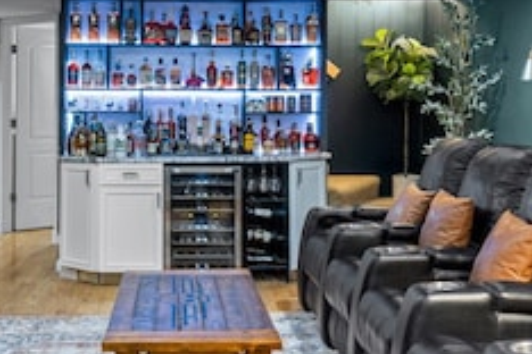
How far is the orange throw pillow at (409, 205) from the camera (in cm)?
454.9
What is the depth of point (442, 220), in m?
4.098
